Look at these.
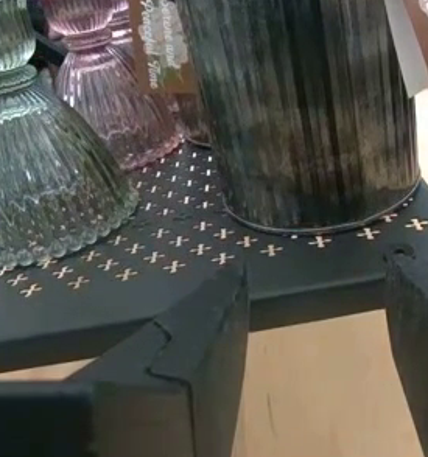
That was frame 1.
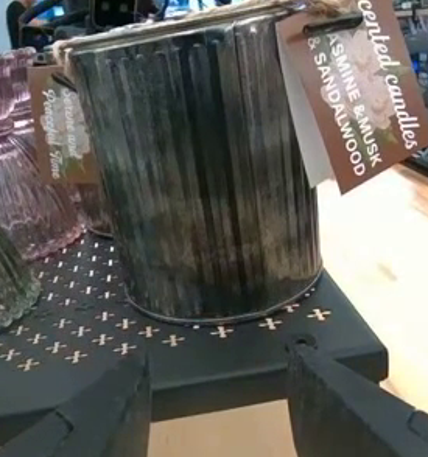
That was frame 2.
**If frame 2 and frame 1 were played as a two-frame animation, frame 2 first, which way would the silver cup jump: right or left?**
Right.

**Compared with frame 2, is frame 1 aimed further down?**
Yes.

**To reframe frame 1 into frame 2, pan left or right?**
Right.

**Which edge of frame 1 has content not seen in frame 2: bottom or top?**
Bottom.

